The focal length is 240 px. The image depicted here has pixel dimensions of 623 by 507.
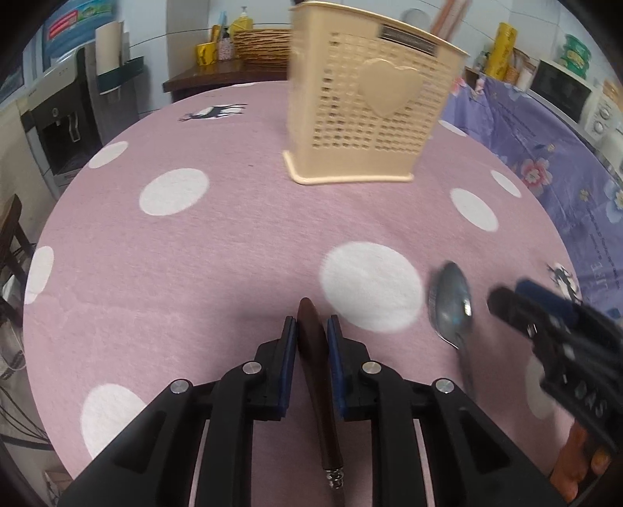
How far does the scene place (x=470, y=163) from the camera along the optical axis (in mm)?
305

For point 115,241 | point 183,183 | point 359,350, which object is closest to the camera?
point 359,350

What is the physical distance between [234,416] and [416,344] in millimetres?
116

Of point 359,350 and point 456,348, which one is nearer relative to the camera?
point 359,350

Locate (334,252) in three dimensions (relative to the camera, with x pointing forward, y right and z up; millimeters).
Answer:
(164, 15, 7)

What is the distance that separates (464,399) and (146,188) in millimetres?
272

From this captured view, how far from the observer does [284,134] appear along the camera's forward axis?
0.259 m

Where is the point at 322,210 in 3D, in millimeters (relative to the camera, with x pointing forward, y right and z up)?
(187, 8, 41)

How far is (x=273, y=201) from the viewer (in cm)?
18.7

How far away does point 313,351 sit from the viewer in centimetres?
11.2

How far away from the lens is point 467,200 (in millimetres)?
234

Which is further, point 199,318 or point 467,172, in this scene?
point 467,172

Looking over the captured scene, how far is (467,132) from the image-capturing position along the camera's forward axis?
589 millimetres

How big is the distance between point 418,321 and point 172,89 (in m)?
0.866

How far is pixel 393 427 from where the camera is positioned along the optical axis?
51mm

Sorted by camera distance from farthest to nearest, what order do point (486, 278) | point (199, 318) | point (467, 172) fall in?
point (467, 172) > point (486, 278) > point (199, 318)

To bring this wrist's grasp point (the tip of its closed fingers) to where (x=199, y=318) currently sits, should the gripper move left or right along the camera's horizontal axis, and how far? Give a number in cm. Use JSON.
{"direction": "left", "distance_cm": 6.6}

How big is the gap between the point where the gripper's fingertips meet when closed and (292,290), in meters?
0.025

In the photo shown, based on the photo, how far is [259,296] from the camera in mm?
139

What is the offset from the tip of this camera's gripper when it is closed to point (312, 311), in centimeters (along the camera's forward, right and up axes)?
(-0.4, 0.0, 0.8)

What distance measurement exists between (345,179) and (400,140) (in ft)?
0.210

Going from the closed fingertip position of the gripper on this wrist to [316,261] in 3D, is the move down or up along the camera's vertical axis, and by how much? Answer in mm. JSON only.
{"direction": "up", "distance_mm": 35}

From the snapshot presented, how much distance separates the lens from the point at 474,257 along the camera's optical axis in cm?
18.0

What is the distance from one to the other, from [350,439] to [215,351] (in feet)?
0.281

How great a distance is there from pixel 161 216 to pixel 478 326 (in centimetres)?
26.2

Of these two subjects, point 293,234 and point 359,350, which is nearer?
point 359,350

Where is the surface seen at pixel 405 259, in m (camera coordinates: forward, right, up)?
(0.168, 0.069, 0.002)
